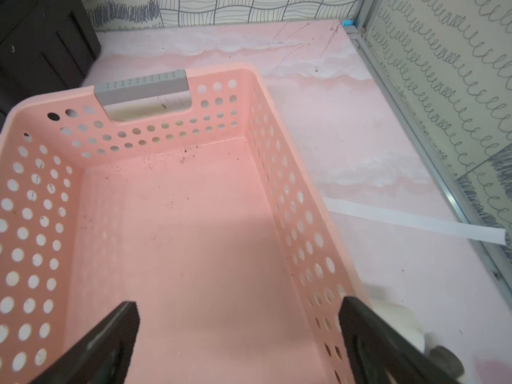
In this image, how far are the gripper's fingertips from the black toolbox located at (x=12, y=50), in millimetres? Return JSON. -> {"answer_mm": 298}
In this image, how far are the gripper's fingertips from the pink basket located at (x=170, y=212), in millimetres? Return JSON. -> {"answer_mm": 145}
